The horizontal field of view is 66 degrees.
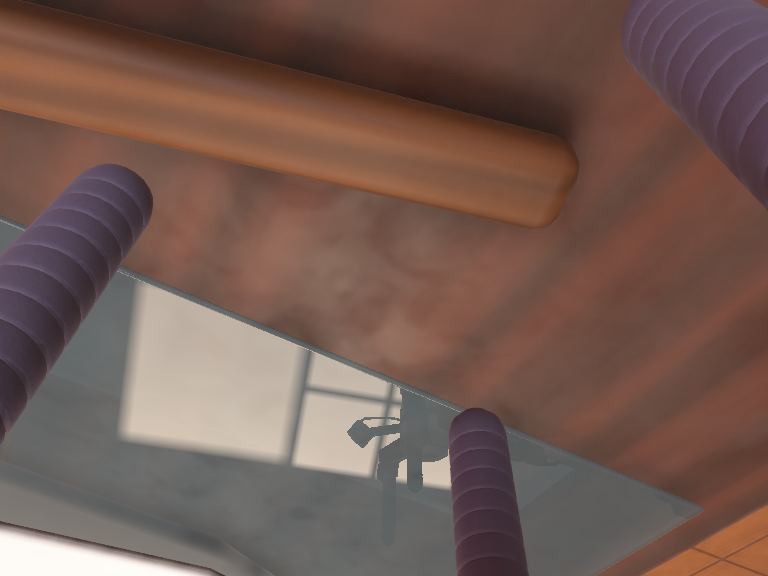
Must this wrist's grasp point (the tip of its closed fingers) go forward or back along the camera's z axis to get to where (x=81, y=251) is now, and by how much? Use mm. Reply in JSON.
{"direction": "back", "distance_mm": 37}

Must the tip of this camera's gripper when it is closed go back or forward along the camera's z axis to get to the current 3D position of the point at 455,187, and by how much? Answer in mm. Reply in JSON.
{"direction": "forward", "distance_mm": 26}

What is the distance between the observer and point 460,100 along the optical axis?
0.17 m

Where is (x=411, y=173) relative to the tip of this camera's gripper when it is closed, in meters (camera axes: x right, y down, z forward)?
(0.001, -0.020, 0.023)

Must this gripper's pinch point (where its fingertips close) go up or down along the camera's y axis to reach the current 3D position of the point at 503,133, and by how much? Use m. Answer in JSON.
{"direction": "up", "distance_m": 0.031}

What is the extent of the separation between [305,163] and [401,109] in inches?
1.18

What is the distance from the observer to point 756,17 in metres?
0.07

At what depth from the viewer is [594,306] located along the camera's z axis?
0.712 feet

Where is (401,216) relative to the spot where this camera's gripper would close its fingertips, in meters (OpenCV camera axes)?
(0.000, -0.012, 0.055)

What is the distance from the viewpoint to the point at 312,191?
19.1 centimetres

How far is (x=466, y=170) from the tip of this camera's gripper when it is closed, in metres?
0.04

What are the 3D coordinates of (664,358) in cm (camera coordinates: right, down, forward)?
(11.1, 2.8, 23.2)

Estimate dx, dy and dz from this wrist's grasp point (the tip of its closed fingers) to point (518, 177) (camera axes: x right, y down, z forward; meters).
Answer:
(0.031, -0.019, 0.023)

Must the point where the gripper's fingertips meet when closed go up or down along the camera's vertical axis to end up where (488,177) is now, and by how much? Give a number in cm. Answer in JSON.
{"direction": "up", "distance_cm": 1.9}

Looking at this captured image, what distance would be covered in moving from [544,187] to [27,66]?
13.9 cm

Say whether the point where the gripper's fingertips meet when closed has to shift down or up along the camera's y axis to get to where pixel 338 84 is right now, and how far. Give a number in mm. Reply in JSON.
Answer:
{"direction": "up", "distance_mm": 43}

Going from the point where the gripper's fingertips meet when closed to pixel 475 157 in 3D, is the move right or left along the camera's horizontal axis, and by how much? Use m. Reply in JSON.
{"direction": "right", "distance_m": 0.019}

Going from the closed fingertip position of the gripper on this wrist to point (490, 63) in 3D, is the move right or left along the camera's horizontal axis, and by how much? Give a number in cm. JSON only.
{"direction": "right", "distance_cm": 2.4}

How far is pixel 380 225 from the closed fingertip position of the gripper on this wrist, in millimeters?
59

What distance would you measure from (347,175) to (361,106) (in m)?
0.02
